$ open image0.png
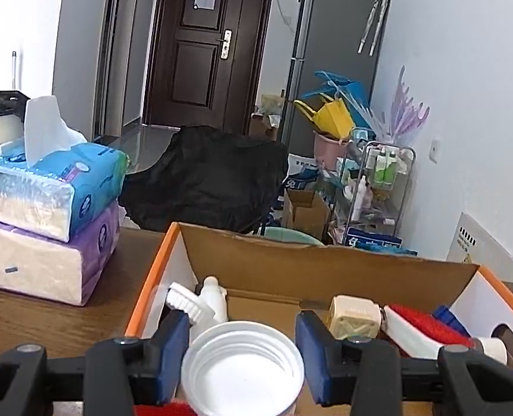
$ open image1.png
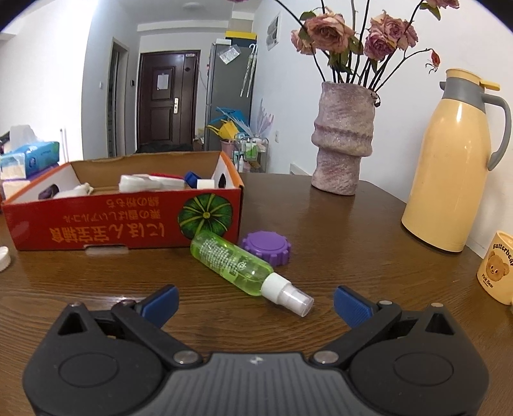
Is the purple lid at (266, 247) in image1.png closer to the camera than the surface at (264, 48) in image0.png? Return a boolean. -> True
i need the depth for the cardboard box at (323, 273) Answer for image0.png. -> ~0.44 metres.
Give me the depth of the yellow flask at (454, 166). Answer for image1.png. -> ~0.26 metres.
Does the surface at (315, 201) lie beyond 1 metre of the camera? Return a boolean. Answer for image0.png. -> True
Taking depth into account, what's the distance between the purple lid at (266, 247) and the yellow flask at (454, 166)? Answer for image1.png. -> ~0.32 metres.
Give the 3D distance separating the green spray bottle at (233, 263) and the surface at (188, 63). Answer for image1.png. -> ~4.81 metres.
